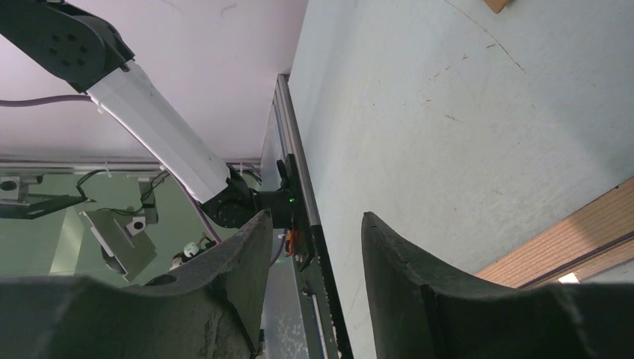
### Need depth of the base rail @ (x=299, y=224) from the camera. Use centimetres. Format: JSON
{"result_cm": 50.4}

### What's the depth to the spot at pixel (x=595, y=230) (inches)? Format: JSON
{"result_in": 4.7}

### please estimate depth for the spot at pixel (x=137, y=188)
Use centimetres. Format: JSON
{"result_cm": 87.3}

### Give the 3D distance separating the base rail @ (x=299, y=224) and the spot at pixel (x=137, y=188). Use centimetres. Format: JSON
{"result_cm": 59.5}

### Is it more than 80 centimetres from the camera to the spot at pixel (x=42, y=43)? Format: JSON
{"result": false}

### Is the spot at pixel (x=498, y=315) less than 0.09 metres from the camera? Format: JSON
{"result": true}

